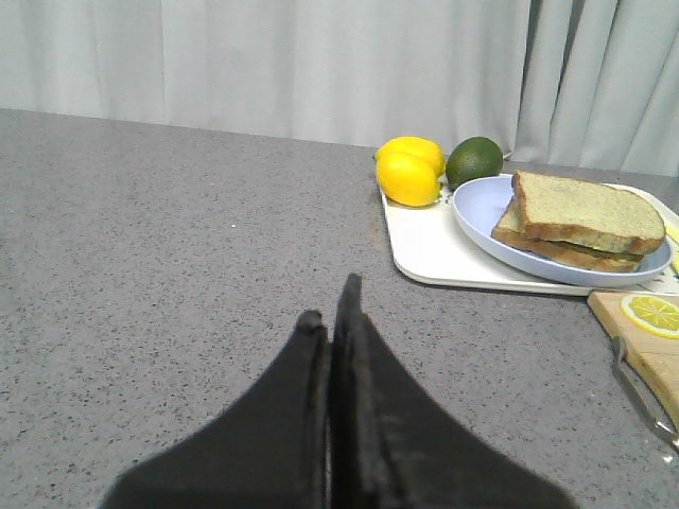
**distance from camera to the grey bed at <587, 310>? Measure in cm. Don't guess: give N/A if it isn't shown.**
N/A

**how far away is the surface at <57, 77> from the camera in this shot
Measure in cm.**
74.0

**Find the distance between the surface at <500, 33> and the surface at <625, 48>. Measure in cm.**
18.2

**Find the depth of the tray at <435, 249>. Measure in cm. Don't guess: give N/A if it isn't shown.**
54.5

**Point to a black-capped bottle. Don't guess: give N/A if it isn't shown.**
N/A

